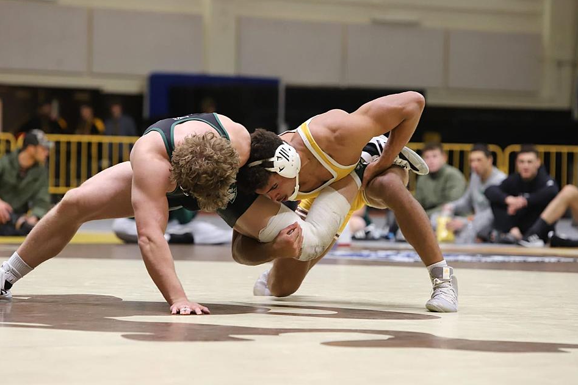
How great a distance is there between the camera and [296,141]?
21.4ft

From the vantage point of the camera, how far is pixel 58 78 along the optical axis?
2598cm

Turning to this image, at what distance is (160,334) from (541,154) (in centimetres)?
1873

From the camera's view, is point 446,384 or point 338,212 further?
point 338,212

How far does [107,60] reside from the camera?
2603cm

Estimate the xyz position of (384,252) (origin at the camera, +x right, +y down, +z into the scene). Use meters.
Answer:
(0.73, 0.46, 13.41)

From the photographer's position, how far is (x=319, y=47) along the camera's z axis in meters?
27.3

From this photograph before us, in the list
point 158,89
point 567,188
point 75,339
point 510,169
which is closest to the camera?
point 75,339

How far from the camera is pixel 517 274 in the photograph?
9.80 m

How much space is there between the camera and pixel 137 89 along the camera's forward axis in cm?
2638

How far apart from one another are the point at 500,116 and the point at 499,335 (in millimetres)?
23612

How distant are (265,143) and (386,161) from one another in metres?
0.74

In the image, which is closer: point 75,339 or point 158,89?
point 75,339

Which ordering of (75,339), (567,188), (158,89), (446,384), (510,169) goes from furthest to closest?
(158,89)
(510,169)
(567,188)
(75,339)
(446,384)

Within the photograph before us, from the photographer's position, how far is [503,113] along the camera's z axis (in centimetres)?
2836

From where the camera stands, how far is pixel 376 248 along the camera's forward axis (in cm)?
1441

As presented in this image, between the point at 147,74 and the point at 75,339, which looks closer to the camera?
the point at 75,339

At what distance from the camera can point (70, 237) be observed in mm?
6535

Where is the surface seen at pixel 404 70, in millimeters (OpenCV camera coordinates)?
(1832, -1928, 27722)

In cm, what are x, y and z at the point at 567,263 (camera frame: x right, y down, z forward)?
(184, 47, 1155)

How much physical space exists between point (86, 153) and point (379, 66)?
22.9ft

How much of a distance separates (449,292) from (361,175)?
674 millimetres

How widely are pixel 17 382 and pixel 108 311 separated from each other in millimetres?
2305
